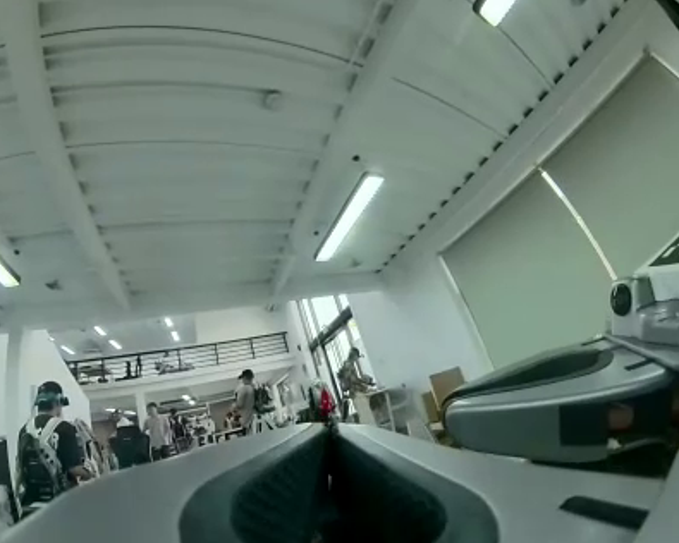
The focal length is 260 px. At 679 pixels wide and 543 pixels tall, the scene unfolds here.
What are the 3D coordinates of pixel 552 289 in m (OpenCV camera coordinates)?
(2.556, 0.157, 2.628)

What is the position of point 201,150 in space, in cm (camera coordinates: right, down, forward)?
(-104.0, -95.6, 178.3)

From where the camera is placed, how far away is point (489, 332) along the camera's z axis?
3.30 meters

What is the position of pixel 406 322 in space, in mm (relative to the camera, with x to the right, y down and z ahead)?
(1169, 869, 4366)

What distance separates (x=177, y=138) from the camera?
1.62 meters

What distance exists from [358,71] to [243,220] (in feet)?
5.69

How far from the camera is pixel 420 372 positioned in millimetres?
4143

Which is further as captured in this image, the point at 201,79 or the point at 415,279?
the point at 415,279

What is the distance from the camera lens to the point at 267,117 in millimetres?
1766

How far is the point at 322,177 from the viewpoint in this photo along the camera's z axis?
2347 mm

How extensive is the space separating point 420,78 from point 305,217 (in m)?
1.68

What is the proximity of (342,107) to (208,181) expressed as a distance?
4.115ft

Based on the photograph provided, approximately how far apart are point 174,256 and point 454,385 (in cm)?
413.7

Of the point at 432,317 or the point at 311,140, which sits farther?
the point at 432,317

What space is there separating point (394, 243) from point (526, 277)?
197.8 centimetres

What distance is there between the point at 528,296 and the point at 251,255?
138.74 inches

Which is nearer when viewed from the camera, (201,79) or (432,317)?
(201,79)

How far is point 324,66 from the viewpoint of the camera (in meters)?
1.56

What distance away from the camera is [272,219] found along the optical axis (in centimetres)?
274.3

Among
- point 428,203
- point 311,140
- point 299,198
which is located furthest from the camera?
point 428,203

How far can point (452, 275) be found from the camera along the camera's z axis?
12.254 ft

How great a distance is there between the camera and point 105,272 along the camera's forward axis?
2.13m

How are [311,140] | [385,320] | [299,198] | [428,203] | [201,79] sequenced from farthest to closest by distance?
[385,320], [428,203], [299,198], [311,140], [201,79]
